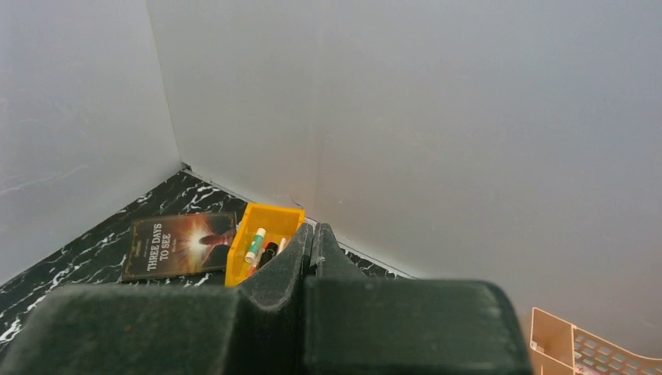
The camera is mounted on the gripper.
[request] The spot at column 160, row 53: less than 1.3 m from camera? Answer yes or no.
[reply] yes
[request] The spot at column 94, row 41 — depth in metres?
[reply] about 0.602 m
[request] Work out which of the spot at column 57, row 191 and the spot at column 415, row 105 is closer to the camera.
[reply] the spot at column 415, row 105
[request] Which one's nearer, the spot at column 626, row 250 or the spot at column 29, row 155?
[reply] the spot at column 626, row 250
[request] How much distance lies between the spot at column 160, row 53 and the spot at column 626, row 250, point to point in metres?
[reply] about 0.918 m
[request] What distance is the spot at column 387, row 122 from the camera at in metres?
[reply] about 0.570 m
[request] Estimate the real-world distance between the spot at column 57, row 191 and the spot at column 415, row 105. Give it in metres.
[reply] about 0.686 m
